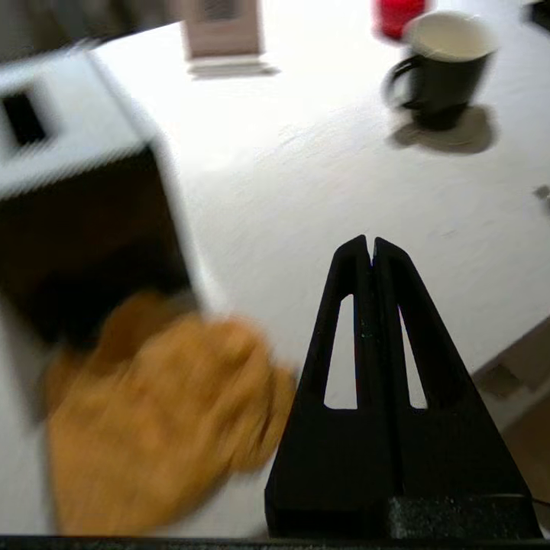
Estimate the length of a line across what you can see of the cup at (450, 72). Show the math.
Actual size ≈ 7.9 cm
Endpoints: (411, 52), (477, 86)
Size in pixels = √((477 − 411)² + (86 − 52)²) = 74 px
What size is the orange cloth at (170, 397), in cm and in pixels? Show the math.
Actual size ≈ 16.4 cm
Endpoints: (51, 471), (264, 340)
Size in pixels = √((264 − 51)² + (471 − 340)²) = 250 px
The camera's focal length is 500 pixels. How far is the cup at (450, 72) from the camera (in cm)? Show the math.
Distance from the camera = focal length × actual size ÷ size in pixels = 500 × 7.9 ÷ 74 = 53.4 cm
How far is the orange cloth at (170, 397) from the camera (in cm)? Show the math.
Distance from the camera = focal length × actual size ÷ size in pixels = 500 × 16.4 ÷ 250 = 32.8 cm
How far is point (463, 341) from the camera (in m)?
0.41
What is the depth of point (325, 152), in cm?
54.4
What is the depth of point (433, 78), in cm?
51.0
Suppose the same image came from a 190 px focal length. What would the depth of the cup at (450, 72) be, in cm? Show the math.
Distance from the camera = focal length × actual size ÷ size in pixels = 190 × 7.9 ÷ 74 = 20.3 cm
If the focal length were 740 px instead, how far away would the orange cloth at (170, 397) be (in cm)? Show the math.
Distance from the camera = focal length × actual size ÷ size in pixels = 740 × 16.4 ÷ 250 = 48.5 cm
